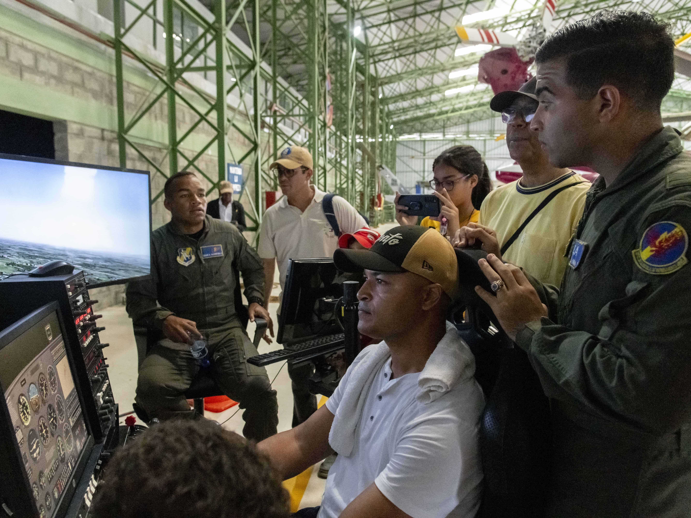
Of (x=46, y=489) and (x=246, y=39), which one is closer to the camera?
(x=46, y=489)

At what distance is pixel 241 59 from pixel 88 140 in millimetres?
3457

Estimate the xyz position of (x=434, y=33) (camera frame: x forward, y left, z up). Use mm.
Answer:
(15017, -2941, 7445)

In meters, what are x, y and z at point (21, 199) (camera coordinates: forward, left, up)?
(1.65, 1.21, 0.22)

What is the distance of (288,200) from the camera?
312 centimetres

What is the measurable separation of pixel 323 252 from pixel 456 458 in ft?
6.89

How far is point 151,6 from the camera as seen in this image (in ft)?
22.1

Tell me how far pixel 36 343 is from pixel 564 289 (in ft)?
4.22

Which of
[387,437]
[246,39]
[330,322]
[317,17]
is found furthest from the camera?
[246,39]

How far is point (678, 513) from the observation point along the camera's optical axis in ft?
3.10

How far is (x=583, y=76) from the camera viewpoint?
40.3 inches

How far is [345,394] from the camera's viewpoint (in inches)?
53.6

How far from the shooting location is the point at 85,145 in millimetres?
5091

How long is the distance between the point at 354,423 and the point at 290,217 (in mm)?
1993

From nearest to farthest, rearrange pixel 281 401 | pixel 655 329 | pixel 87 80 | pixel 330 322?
pixel 655 329 < pixel 330 322 < pixel 281 401 < pixel 87 80

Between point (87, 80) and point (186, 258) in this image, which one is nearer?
point (186, 258)

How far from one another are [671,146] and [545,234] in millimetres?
651

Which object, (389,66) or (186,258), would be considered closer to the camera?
(186,258)

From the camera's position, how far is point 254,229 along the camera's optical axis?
645 cm

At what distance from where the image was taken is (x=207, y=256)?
2.69 meters

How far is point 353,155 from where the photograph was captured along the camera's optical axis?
15.0 metres

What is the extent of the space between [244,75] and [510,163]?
766 cm

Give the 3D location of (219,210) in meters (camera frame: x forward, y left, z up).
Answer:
(5.93, 1.67, 0.64)
